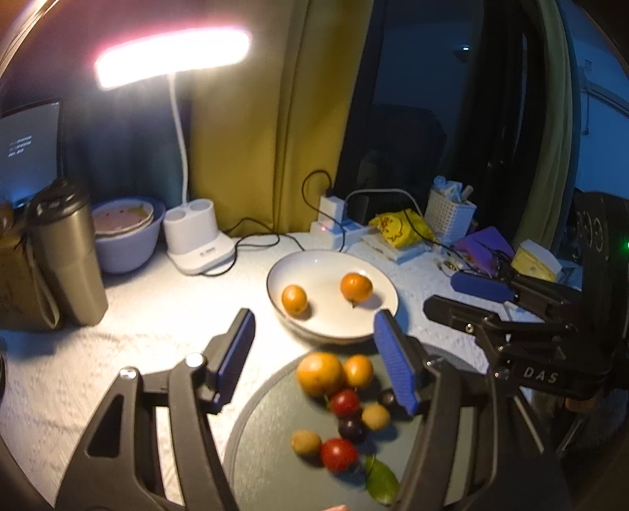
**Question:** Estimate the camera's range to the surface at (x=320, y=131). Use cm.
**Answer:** It's about 37.1 cm away.

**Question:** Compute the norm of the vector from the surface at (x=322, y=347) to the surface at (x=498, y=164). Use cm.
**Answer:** Just about 106.7 cm.

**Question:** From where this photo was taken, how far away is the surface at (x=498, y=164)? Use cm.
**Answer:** Maybe 76.1 cm.

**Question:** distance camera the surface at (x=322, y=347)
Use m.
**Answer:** 0.260 m, roughly.

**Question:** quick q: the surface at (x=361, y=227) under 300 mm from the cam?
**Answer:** No.

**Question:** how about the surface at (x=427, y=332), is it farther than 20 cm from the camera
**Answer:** Yes.

